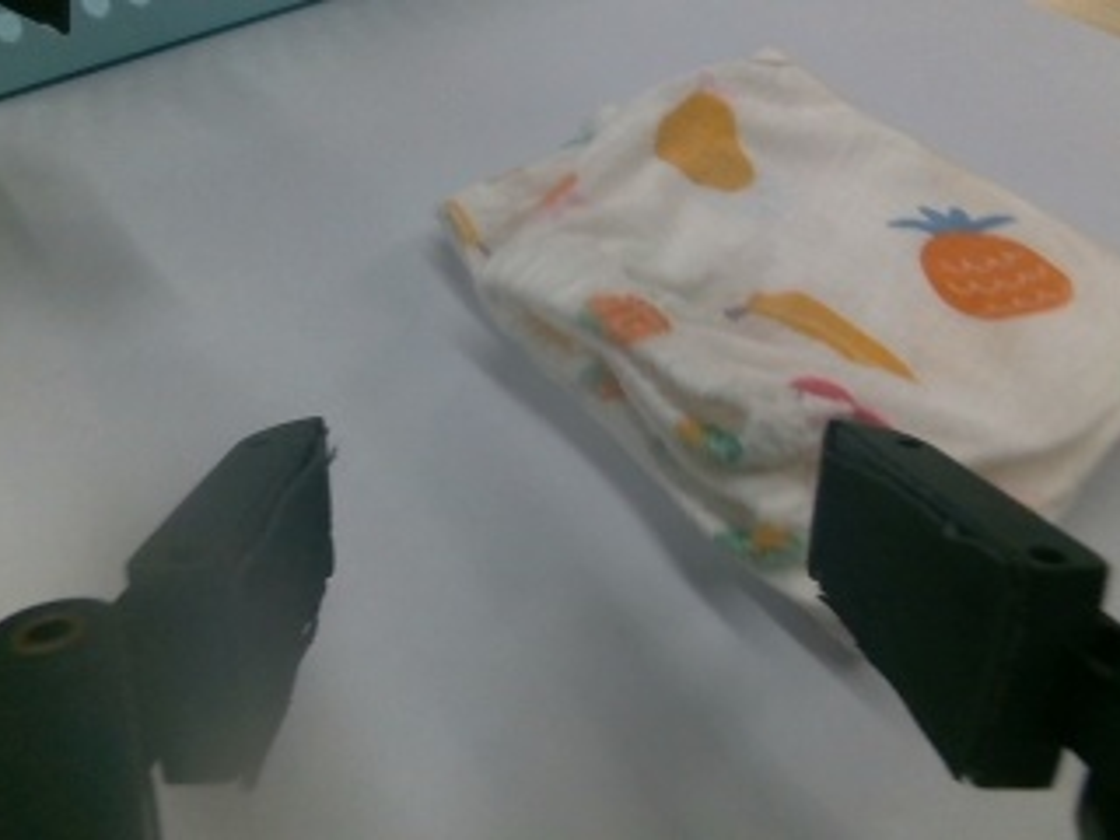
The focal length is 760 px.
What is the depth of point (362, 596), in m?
0.155
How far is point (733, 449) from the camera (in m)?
0.138
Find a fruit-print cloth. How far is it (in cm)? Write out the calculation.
Pixel: (747, 267)
Opposite edges: (638, 101), (1049, 512)
Apparent size = sqrt((1049 - 638)^2 + (512 - 101)^2) = 581 px
Physical size: about 13.8 cm
Distance from the camera = focal length * physical size / apparent size = 760 * 13.8 / 581 = 18.1 cm
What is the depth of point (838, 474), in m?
0.091
